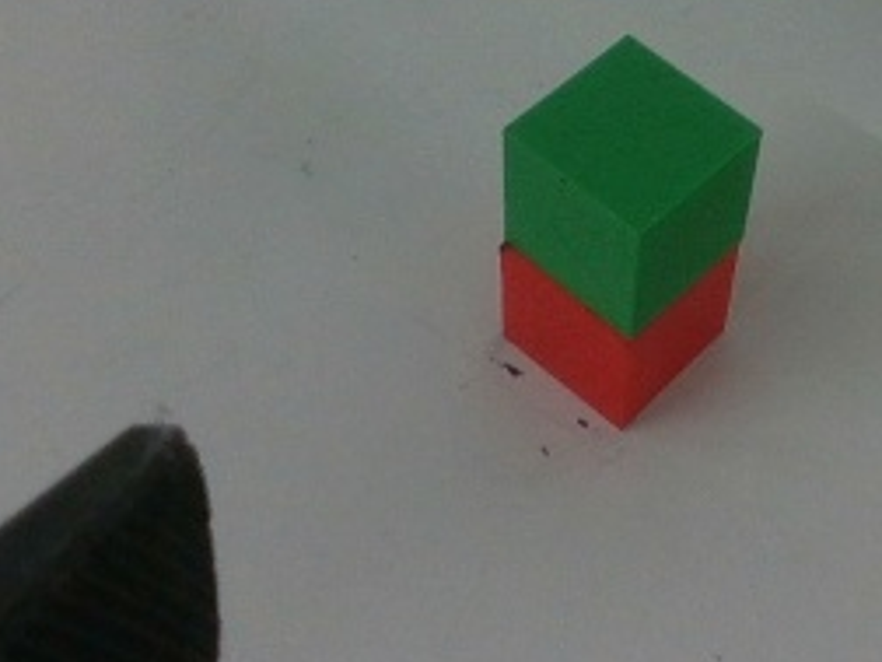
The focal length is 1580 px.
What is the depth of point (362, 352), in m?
0.50
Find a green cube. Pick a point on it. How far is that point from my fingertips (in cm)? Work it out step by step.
Where the fingertips would meet: at (683, 564), depth ~ 11.9 cm
Green cube: at (628, 159), depth ~ 41.0 cm
Ahead = object depth - fingertip depth = 41.0 - 11.9 = 29.1 cm
Right of the fingertips ~ 0.4 cm
Down from the fingertips ~ -2.6 cm
Distance = sqrt(ahead**2 + right**2 + down**2) = sqrt(29.1**2 + 0.4**2 + (-2.6)**2) = 29.2 cm
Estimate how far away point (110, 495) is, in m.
0.10
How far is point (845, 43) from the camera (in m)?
0.60
